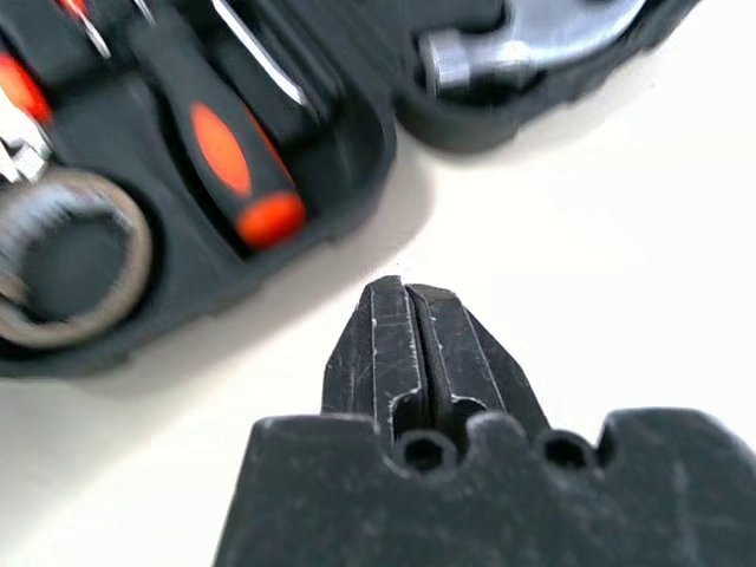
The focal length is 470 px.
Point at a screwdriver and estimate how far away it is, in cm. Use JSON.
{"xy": [242, 171], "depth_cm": 13.4}
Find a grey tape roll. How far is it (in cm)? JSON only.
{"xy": [66, 195], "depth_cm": 13.9}
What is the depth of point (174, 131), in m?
0.14
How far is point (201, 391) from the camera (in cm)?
13.1
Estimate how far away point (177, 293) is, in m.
0.13
